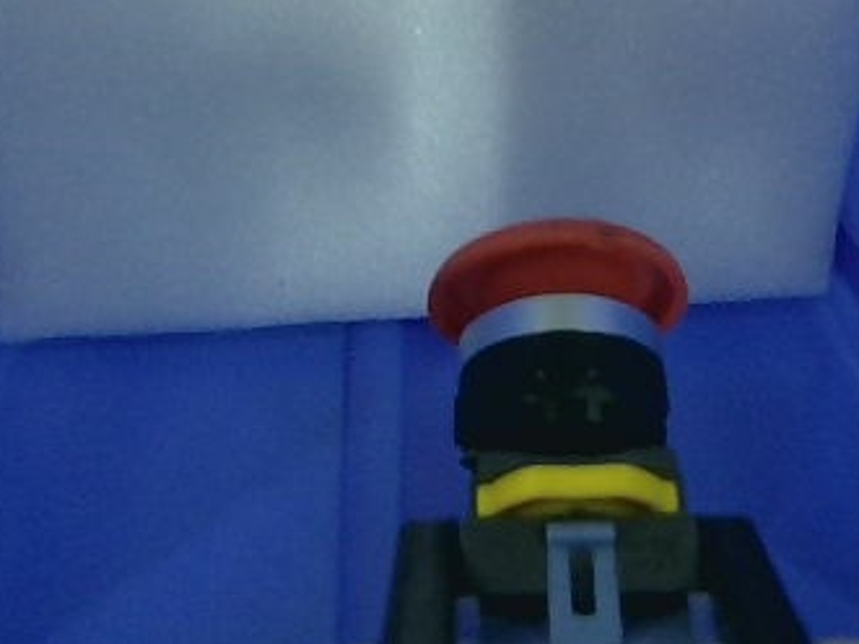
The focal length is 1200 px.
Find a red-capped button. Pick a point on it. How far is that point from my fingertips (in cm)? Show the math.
Where the fingertips would meet: at (577, 601), depth ≈ 16.0 cm
Red-capped button: at (546, 255), depth ≈ 16.4 cm
Forward = object depth − fingertip depth = 16.4 − 16.0 = 0.4 cm
Right of the fingertips ≈ -0.4 cm
Down from the fingertips ≈ -4.6 cm
Distance = √(forward² + right² + down²) = √(0.4² + (-0.4)² + (-4.6)²) = 4.6 cm
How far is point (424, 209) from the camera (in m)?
0.250
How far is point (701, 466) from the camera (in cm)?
23.2
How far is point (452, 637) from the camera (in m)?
0.127
